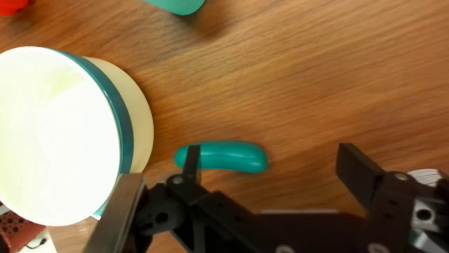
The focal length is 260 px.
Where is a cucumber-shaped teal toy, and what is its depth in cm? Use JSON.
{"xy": [228, 156], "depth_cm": 19.5}
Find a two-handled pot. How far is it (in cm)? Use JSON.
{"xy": [143, 119], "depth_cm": 20.1}
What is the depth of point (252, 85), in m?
0.201
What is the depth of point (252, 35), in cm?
19.4
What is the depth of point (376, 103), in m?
0.184
